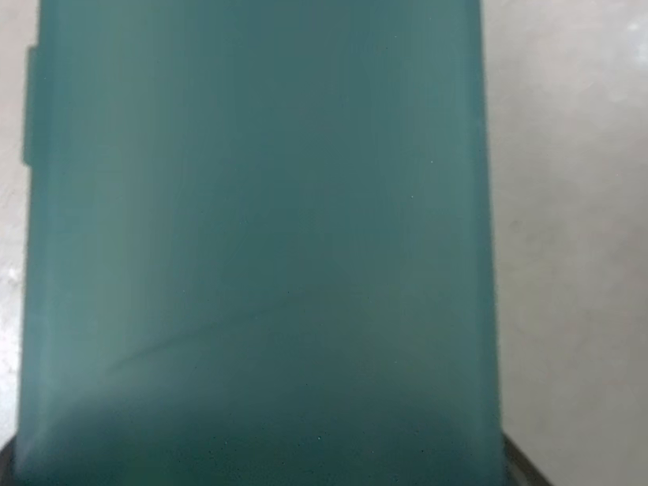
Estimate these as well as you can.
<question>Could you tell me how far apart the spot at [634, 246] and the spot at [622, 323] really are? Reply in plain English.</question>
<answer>Straight line: 1.6 cm.</answer>
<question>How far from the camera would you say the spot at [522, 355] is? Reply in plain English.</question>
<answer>Somewhere near 12.5 cm.</answer>
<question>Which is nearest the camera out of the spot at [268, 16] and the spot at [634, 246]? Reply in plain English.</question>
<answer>The nearer one is the spot at [268, 16].</answer>
